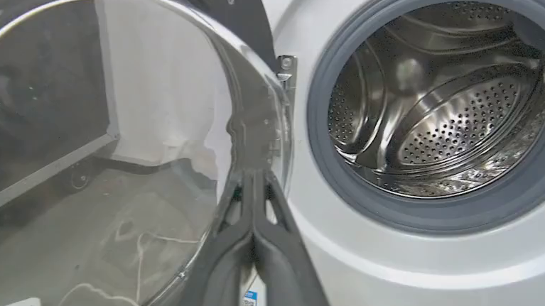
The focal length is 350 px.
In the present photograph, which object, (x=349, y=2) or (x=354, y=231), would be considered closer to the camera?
(x=349, y=2)

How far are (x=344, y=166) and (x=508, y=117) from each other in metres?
0.453

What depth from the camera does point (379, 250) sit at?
52.5 cm

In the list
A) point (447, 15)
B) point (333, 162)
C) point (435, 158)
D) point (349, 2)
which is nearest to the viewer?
point (349, 2)

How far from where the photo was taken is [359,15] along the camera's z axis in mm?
415

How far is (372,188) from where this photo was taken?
50.8cm

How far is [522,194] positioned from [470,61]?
13.94 inches

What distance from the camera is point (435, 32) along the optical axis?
0.683 metres

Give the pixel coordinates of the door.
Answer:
[24,162]

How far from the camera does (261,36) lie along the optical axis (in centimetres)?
34.3

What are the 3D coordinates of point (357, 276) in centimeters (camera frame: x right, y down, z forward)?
(12.9, 19.1, 53.1)

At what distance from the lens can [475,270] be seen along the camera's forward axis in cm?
49.5

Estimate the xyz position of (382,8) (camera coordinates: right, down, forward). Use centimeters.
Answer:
(12.7, -16.7, 40.7)

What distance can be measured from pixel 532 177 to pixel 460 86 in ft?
1.099

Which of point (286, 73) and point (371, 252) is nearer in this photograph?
point (286, 73)

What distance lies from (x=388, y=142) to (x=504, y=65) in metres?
0.273

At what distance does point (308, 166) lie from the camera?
0.504 metres

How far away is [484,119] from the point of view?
2.394ft
